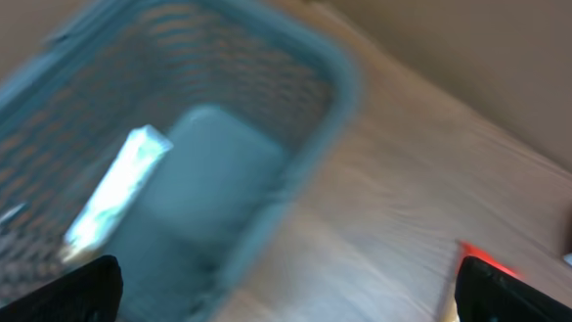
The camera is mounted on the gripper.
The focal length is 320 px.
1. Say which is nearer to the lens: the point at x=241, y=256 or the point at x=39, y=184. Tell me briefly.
It's the point at x=241, y=256.
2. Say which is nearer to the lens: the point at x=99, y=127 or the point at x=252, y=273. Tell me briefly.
It's the point at x=99, y=127.
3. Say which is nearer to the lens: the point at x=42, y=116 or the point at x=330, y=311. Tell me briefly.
It's the point at x=42, y=116.
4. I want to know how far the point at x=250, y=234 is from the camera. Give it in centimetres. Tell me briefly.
Around 27.1 centimetres.
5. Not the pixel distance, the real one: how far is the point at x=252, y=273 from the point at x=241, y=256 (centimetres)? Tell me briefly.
About 27.0 centimetres.
